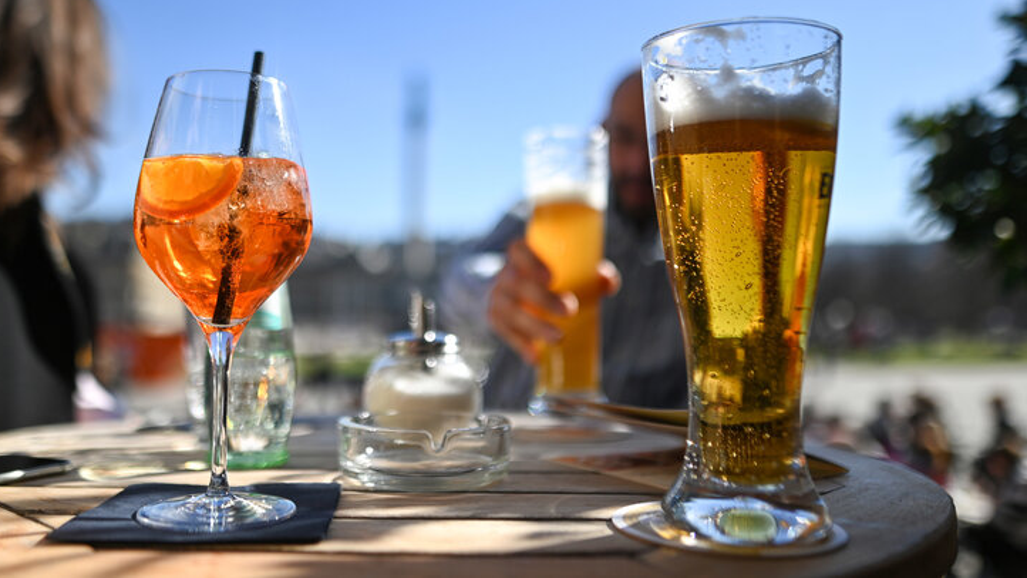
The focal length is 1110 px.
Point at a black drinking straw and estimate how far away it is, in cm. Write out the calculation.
Location: (231, 228)
Endpoints: (219, 325), (259, 51)
Size in the image = sqrt((259 - 219)^2 + (325 - 51)^2) = 277 px
Real size: about 13.5 cm
Distance = focal length * real size / size in the image = 1110 * 13.5 / 277 = 54.1 cm
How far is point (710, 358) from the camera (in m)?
0.51
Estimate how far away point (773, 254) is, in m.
0.50
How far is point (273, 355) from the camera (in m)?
0.71
